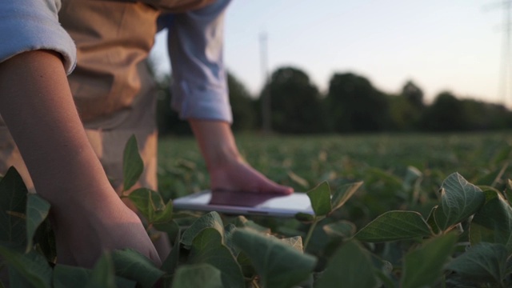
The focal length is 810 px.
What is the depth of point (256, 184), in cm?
157.7
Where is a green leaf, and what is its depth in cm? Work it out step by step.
Location: (394, 227)
Edge pixels: (355, 234), (426, 223)
Size in the image = √((426 − 355)² + (234 − 223)²) = 72 px
Actual size ≈ 8.9 cm
Depth = focal length × actual size / size in the image = 810 × 8.9 / 72 = 100.1 cm
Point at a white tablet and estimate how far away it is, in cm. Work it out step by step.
Location: (246, 202)
Edge pixels: (173, 201), (310, 204)
Size in the image = √((310 − 173)² + (204 − 201)²) = 137 px
Actual size ≈ 24.2 cm
Depth = focal length × actual size / size in the image = 810 × 24.2 / 137 = 143.1 cm
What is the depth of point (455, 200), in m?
1.000
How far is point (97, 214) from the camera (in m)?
1.009
